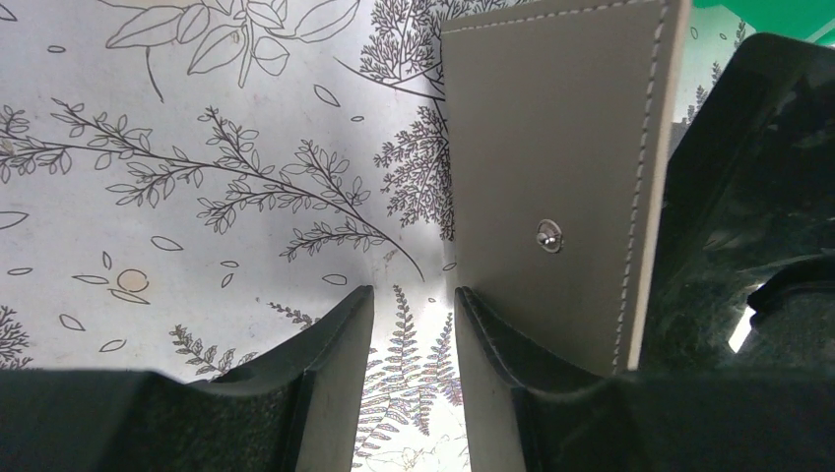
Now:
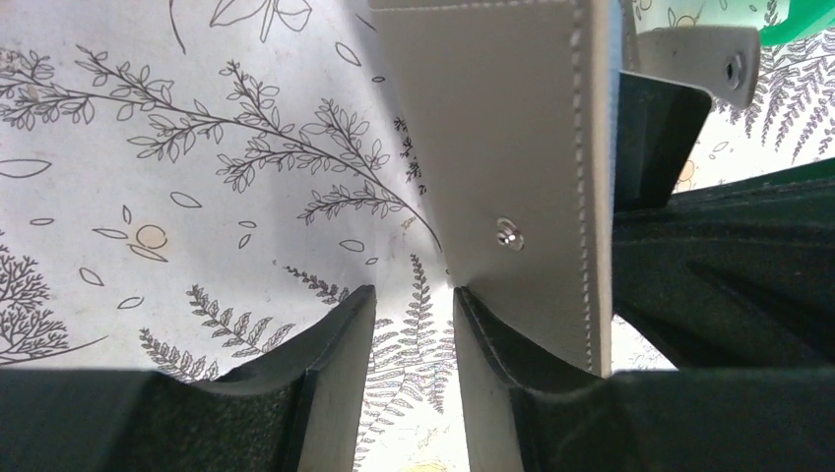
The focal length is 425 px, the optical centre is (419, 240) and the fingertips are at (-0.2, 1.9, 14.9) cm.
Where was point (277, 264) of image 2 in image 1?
[260, 300]
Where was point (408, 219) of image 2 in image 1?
[390, 252]
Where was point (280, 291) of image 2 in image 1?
[263, 327]
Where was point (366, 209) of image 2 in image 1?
[348, 244]
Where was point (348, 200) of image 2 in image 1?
[329, 236]
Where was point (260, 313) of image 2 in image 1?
[244, 348]
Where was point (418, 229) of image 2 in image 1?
[401, 261]
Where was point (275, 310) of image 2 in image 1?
[259, 345]
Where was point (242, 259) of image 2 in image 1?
[225, 298]
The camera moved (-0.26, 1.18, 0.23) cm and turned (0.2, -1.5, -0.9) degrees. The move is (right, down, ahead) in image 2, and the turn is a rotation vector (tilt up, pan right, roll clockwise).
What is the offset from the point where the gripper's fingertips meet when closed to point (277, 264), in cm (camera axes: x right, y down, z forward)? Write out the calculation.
In image 1: (260, 300)
Lens distortion: small
With the camera's turn undone = (260, 300) rotated by (-0.2, 1.5, 0.9) degrees = (272, 299)
Parallax in y = 299 - 264 = 35 px
Pixels from centre = 299 - 240 = 59 px
Depth = (focal length × move down - pixels from centre × move ahead) / parallax = (425 × 1.18 - 59 × 0.23) / 35 = (501.5 - 13.57) / 35 = 487.93 / 35 = 13.9 cm
Right of the camera = (x - centre x) × depth / focal length = (277 - 419) × 13.9 / 425 = -4.6 cm
Down from the camera = (y - centre y) × depth / focal length = (264 - 240) × 13.9 / 425 = 0.8 cm
From the fingertips = (right, down, depth) - fingertips = (-4.6, 0.8, 13.9) - (-0.2, 1.9, 14.9) = (-4.4, -1.1, -1.0) cm
If I closed now, would that point be between the fingertips? maybe
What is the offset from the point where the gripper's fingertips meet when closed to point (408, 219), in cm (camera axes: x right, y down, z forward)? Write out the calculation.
In image 1: (390, 252)
Lens distortion: small
With the camera's turn undone = (390, 252) rotated by (-0.2, 1.5, 0.9) degrees = (401, 253)
Parallax in y = 253 - 219 = 34 px
Pixels from centre = 253 - 240 = 13 px
Depth = (focal length × move down - pixels from centre × move ahead) / parallax = (425 × 1.18 - 13 × 0.23) / 34 = (501.5 - 2.99) / 34 = 498.51 / 34 = 14.7 cm
Right of the camera = (x - centre x) × depth / focal length = (408 - 419) × 14.7 / 425 = -0.4 cm
Down from the camera = (y - centre y) × depth / focal length = (219 - 240) × 14.7 / 425 = -0.7 cm
From the fingertips = (right, down, depth) - fingertips = (-0.4, -0.7, 14.7) - (-0.2, 1.9, 14.9) = (-0.2, -2.6, -0.2) cm
If I closed now, would that point be between the fingertips? no
